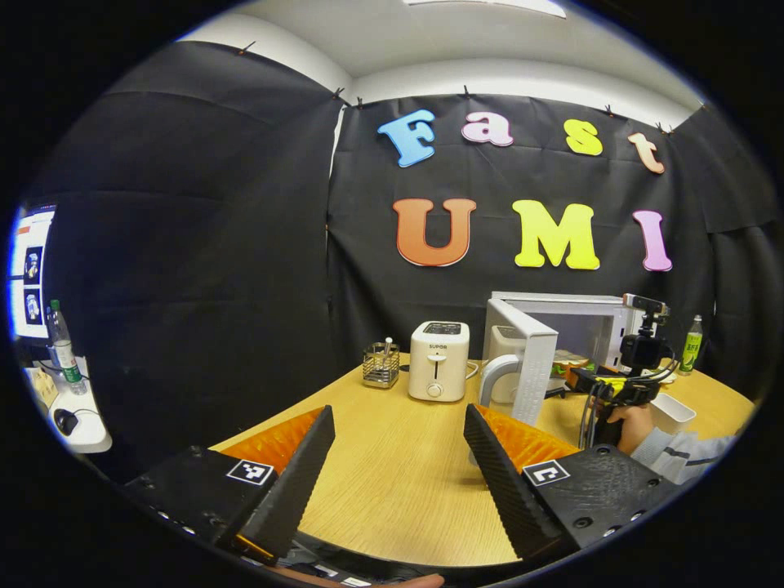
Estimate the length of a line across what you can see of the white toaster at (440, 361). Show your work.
Actual size ≈ 11.5 cm
Opposite edges: (410, 359), (466, 363)
Size in pixels = sqrt((466 - 410)^2 + (363 - 359)^2) = 56 px
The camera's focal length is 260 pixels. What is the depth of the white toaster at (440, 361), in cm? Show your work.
Distance = focal length * actual size / size in pixels = 260 * 11.5 / 56 = 53.4 cm
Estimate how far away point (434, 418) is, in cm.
44.5
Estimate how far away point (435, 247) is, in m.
0.964
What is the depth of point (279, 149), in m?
0.760
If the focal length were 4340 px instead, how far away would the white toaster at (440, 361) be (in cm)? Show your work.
Distance = focal length * actual size / size in pixels = 4340 * 11.5 / 56 = 891.2 cm
